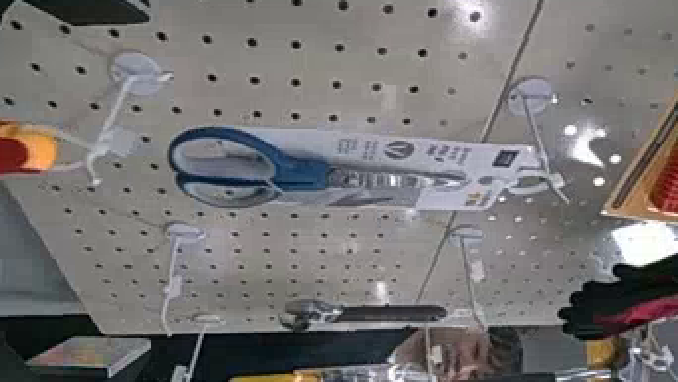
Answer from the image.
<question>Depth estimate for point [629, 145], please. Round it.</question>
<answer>14 inches.</answer>
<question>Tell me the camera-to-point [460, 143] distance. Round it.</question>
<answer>9 inches.</answer>
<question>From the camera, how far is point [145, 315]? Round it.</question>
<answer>21 inches.</answer>
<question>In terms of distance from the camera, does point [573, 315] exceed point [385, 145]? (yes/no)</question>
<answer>Yes.</answer>
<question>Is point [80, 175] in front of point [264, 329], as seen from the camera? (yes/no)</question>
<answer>Yes.</answer>
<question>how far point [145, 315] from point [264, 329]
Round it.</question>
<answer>6 inches.</answer>
